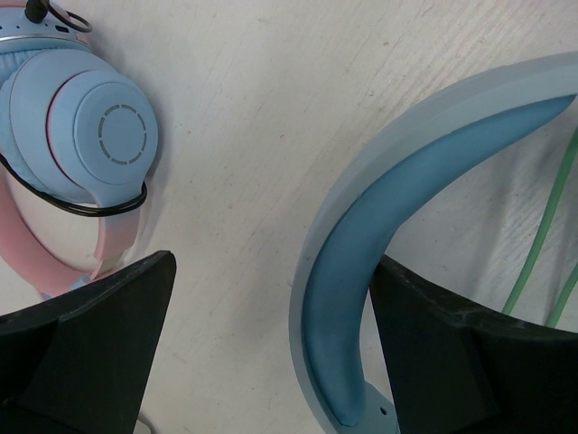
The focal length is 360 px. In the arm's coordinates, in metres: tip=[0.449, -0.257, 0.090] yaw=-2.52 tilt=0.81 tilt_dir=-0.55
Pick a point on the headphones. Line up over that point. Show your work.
Headphones: at (472, 119)
Where the gripper would land: (317, 231)
Offset right in the image ~ 0.070 m
Offset up in the image ~ 0.052 m
Image right, in the arm's axes = (cos(yaw), sin(yaw)) = (cos(-2.52), sin(-2.52)) = (-0.813, -0.582)
Image up, in the arm's axes = (-sin(yaw), cos(yaw)) = (0.582, -0.813)
Move = offset right * image right + offset up * image up = 0.070 * (-0.813, -0.582) + 0.052 * (0.582, -0.813) = (-0.027, -0.083) m
Goal = tip + move = (0.449, -0.257) + (-0.027, -0.083) = (0.422, -0.340) m
Distance to move = sqrt((-0.027)**2 + (-0.083)**2) = 0.087 m
Already lined up (within 0.02 m)? 0.087 >= 0.02, so no
